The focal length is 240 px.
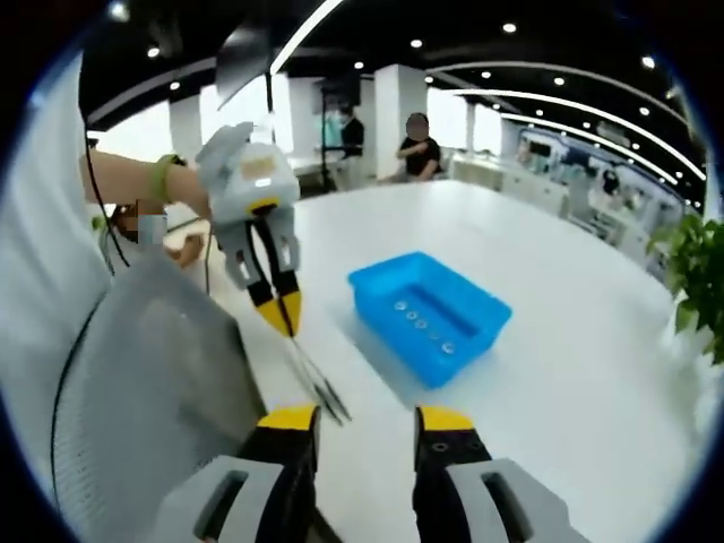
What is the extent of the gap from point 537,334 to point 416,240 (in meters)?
0.317

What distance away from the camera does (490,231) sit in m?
0.557

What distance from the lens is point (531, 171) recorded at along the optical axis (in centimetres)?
339.7

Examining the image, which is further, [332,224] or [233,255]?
[332,224]

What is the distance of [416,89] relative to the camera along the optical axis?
8.637ft

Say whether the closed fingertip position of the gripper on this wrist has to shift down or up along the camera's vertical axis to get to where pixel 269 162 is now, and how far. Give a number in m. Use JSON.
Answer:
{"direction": "up", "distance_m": 0.158}

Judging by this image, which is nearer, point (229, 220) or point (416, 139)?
point (229, 220)

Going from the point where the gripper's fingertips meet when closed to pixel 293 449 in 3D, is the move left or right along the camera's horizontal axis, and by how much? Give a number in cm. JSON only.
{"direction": "left", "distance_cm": 2.8}

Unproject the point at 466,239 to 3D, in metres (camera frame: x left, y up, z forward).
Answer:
(-0.236, 0.116, 0.511)

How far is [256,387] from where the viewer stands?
25.2 centimetres

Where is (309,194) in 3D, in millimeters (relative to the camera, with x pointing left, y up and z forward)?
(617, 1061, 2470)

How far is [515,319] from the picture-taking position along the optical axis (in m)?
0.294

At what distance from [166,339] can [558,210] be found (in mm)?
2730

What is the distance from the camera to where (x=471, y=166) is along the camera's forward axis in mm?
2600

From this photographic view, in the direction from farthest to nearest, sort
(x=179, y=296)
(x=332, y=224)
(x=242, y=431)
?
(x=332, y=224) > (x=179, y=296) > (x=242, y=431)

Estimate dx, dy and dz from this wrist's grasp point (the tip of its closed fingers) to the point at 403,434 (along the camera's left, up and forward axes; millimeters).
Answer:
(-30, -68, 58)

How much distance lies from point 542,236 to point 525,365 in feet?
1.710

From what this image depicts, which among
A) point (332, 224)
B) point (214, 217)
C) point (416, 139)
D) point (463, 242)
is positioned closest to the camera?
point (214, 217)

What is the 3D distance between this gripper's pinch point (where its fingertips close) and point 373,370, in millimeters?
121

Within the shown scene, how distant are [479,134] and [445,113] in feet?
3.855

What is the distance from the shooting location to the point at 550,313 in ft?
0.970

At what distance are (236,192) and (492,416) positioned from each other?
0.968ft

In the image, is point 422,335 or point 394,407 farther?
point 422,335

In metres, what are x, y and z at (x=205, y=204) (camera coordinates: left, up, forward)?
(0.166, 0.089, 0.198)

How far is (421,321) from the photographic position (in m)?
0.297

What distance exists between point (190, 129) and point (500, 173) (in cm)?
448.0

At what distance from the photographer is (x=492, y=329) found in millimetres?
211
